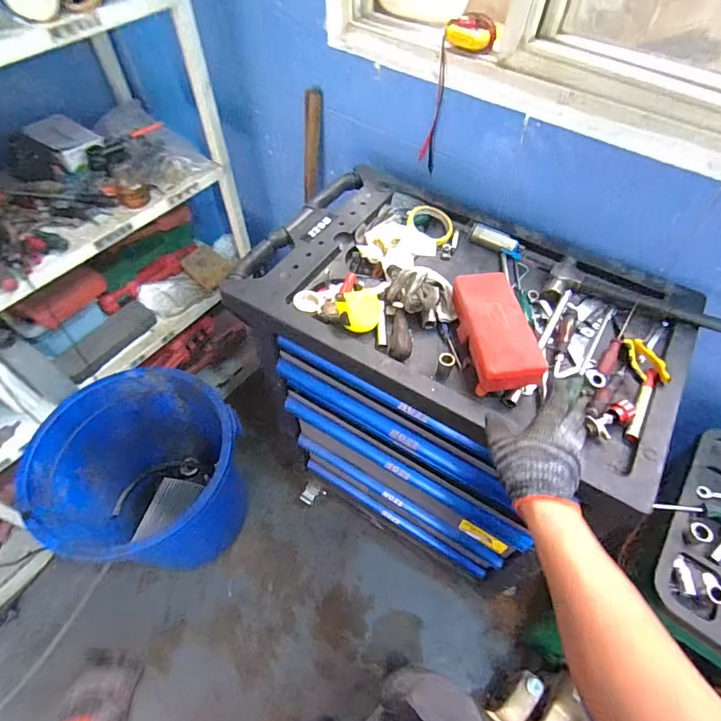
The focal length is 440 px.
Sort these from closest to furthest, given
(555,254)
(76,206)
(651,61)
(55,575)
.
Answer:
(651,61), (555,254), (76,206), (55,575)

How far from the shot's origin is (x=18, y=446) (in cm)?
116.8

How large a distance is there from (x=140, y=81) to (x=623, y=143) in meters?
1.294

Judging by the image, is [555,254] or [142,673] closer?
[555,254]

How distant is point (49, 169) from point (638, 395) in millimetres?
1433

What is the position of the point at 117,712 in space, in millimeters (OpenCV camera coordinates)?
(-268, 389, 485)

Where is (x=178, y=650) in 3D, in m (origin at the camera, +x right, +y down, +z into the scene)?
(-0.550, 0.882, 1.335)

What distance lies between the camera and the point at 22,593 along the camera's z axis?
1.379 meters

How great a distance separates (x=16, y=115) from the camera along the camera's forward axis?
1.167 m

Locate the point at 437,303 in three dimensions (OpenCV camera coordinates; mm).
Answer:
(135, -98, 773)

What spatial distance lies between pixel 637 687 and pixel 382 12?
3.927 feet

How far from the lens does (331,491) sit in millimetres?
1513

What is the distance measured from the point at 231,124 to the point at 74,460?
106.2 centimetres

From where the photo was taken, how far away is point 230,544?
1.475 metres

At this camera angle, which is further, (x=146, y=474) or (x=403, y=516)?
(x=146, y=474)

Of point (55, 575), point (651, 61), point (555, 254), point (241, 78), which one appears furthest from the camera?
point (55, 575)

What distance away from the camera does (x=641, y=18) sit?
69.7cm

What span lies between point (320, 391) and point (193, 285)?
0.772 metres

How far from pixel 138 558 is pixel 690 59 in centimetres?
177.9

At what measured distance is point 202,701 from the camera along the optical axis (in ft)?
4.190

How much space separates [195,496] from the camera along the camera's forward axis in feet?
5.012

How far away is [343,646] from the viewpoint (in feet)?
4.282

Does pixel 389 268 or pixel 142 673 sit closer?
pixel 389 268
